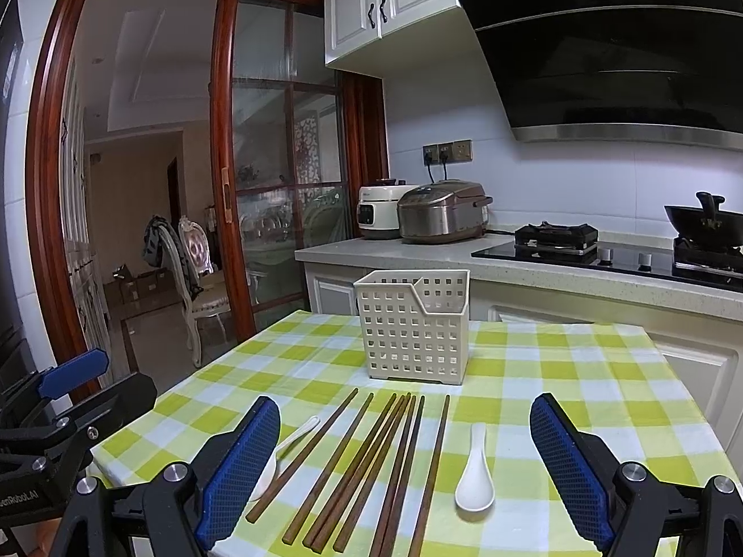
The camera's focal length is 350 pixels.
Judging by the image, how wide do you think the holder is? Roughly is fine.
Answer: 148mm or so.
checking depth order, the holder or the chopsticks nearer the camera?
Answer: Pretty sure it's the chopsticks.
